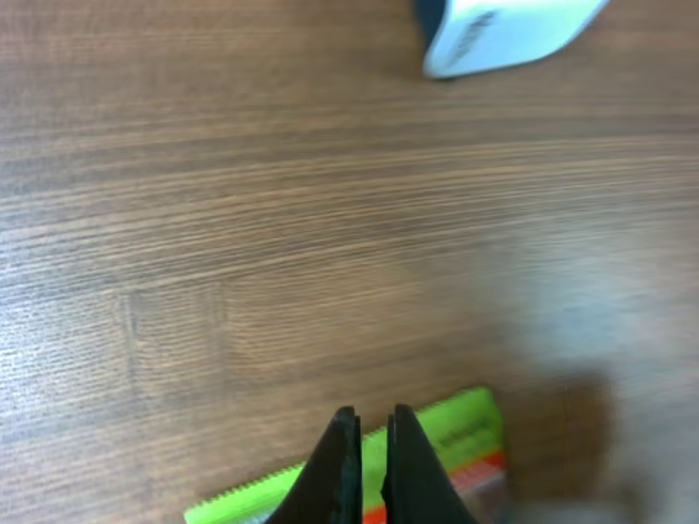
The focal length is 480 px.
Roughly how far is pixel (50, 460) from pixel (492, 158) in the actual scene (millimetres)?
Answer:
233 millimetres
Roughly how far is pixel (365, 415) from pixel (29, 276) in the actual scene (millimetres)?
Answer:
148 millimetres
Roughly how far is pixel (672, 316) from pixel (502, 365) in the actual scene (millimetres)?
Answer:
109 millimetres
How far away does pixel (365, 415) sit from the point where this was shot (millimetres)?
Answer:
213 millimetres
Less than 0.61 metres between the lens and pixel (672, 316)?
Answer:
yep
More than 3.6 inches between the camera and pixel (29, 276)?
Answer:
yep
